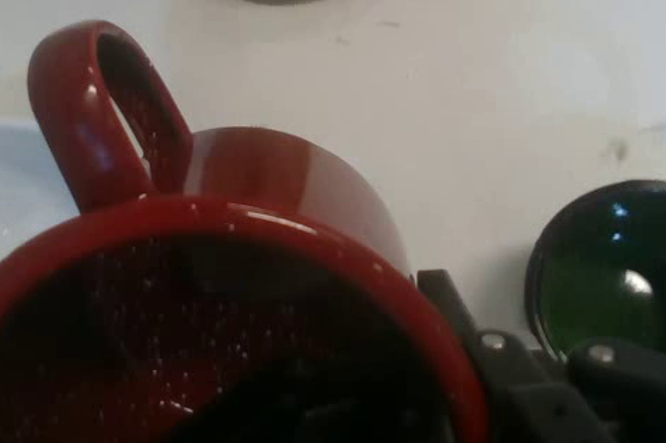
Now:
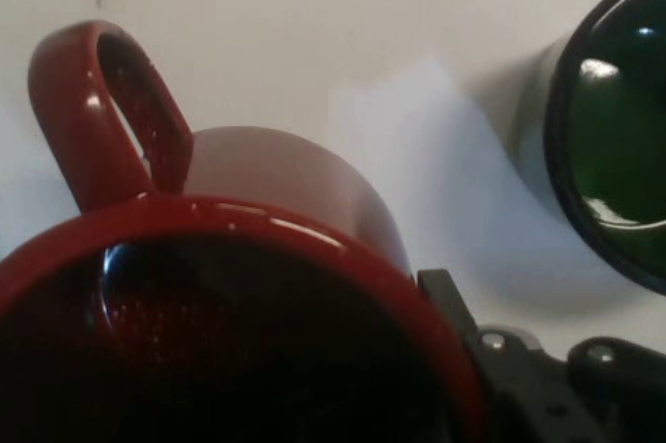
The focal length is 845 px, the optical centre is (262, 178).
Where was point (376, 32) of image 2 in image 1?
[440, 202]
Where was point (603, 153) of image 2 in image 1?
[593, 321]
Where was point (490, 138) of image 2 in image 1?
[510, 293]
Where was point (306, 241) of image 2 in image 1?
moved
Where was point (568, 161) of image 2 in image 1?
[540, 298]
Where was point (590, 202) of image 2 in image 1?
hidden
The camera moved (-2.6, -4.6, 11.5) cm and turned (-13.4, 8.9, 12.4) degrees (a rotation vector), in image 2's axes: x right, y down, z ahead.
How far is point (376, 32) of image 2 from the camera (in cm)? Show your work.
Same point in image 1: (440, 202)
Lens distortion: small
Without the rotation = (440, 202) rotated by (13.4, -8.9, -12.4) degrees = (289, -21)
Parallax in x = 289 − 376 = -87 px
Pixels from centre = 289 − 262 = 27 px
Depth = (focal length × move right − pixels from centre × move ahead) ÷ parallax = (845 × (-2.6) − 27 × 11.5) ÷ (-87) = (-2197 − 310.5) ÷ (-87) = -2507.5 ÷ (-87) = 28.8 cm
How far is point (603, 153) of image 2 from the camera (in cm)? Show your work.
Same point in image 1: (593, 321)
Lens distortion: small
Without the rotation = (593, 321) rotated by (13.4, -8.9, -12.4) degrees = (450, 64)
Parallax in x = 450 − 603 = -153 px
Pixels from centre = 450 − 262 = 188 px
Depth = (focal length × move right − pixels from centre × move ahead) ÷ parallax = (845 × (-2.6) − 188 × 11.5) ÷ (-153) = (-2197 − 2162) ÷ (-153) = -4359 ÷ (-153) = 28.5 cm
